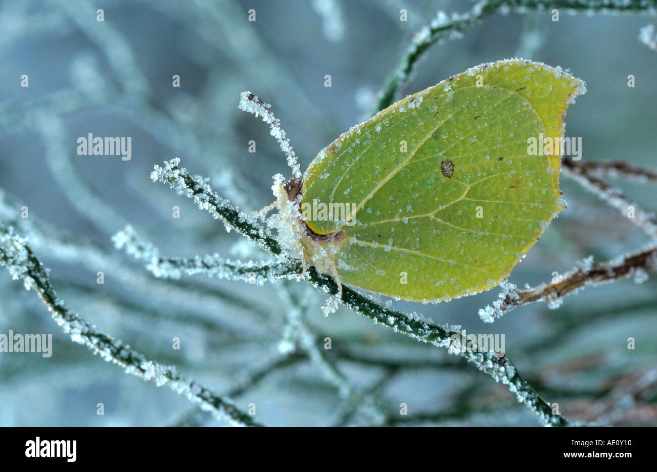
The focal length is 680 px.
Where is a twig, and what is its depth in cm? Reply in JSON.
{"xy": [358, 300], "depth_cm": 6.5}
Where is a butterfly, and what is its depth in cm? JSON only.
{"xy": [437, 185], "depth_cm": 6.8}
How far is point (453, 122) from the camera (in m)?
0.066
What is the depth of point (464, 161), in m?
0.067
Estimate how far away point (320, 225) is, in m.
0.068
